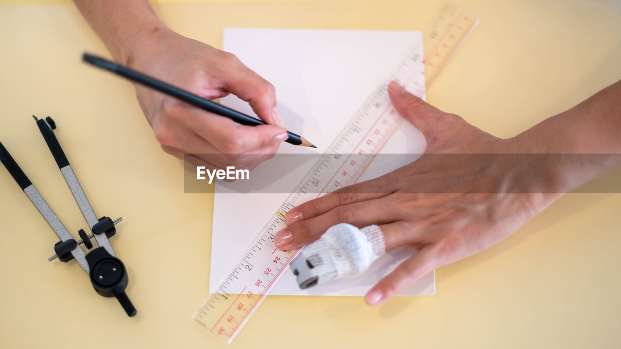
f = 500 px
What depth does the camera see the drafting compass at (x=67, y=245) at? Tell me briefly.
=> The depth is 34.4 cm.
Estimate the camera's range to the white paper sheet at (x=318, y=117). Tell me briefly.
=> 39.6 cm or so.
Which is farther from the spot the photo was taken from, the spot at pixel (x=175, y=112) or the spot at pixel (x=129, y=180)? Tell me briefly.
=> I think the spot at pixel (x=129, y=180).
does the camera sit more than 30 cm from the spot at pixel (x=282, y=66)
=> yes
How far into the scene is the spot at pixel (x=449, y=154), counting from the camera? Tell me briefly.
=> 36.8 cm, roughly.
